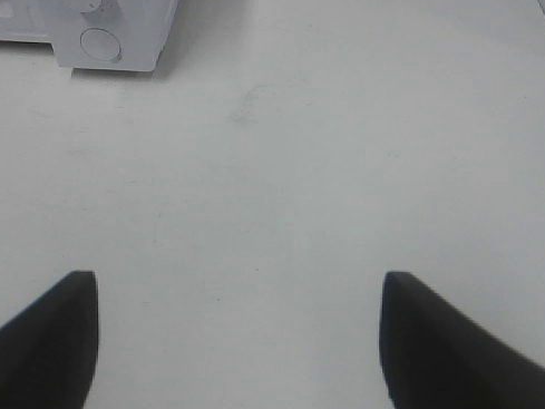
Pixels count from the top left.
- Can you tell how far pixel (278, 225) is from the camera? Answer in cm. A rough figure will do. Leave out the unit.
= 43
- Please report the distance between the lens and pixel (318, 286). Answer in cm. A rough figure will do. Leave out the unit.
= 40
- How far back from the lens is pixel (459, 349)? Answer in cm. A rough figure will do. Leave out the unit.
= 9
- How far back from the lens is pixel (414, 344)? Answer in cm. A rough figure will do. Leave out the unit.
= 11
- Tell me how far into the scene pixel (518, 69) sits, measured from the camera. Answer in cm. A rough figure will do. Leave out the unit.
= 56
